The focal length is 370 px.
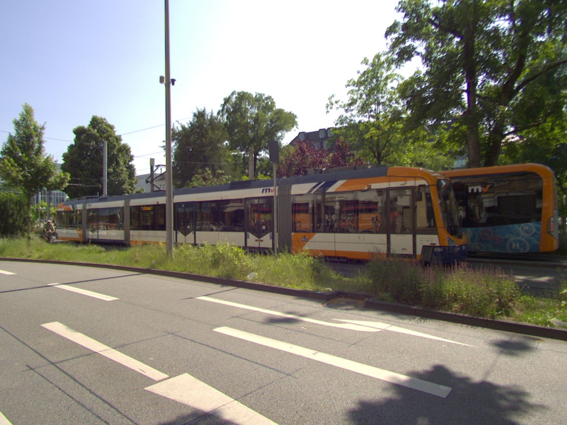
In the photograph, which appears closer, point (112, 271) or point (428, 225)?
point (112, 271)

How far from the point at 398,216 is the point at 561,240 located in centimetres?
530

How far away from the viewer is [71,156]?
45626mm

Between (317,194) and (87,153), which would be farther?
(87,153)

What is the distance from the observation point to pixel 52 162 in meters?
17.5

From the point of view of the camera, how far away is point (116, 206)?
23.0 metres

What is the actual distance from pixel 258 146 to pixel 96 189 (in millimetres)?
22596

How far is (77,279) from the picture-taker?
9738mm

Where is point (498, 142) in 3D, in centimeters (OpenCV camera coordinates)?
(1136, -364, 2103)

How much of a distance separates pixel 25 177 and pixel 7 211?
5.45 m

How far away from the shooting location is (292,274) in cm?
868

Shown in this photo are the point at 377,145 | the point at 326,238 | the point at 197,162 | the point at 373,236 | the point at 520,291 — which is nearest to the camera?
the point at 520,291

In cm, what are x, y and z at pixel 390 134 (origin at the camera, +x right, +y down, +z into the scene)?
(1047, -747, 3794)

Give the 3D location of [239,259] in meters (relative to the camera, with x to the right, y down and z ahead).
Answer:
(-1.14, 1.17, 9.54)

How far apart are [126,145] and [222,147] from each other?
81.2ft

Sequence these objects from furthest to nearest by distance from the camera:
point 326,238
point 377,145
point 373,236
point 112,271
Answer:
point 377,145 > point 326,238 > point 373,236 > point 112,271

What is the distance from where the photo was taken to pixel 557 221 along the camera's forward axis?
42.2 ft

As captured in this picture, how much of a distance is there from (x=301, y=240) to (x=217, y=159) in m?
20.7

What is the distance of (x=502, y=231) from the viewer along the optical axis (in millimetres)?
13776

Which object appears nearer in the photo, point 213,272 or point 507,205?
point 213,272

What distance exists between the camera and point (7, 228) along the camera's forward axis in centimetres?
2080

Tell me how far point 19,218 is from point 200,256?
55.1 feet

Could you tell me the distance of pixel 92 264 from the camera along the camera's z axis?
12.8 meters
